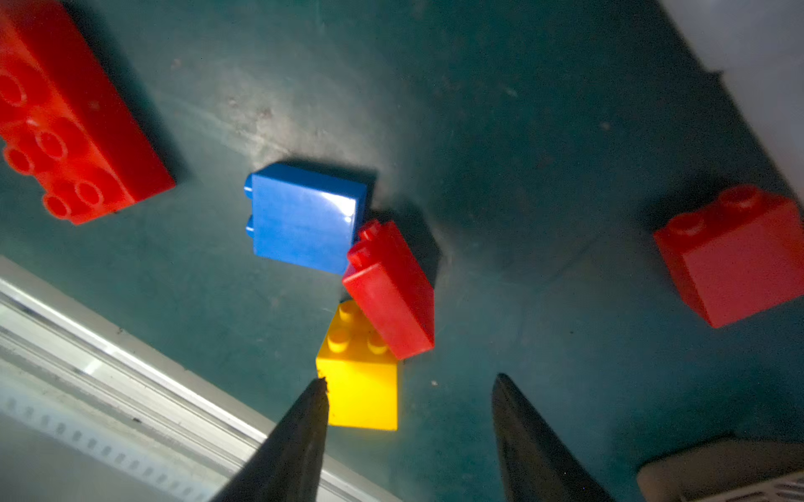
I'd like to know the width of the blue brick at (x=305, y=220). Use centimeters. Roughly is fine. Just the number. 4
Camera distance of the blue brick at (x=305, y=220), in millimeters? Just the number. 103
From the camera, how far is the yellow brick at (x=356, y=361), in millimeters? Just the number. 109
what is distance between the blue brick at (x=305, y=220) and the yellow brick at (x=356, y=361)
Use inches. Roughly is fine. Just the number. 2
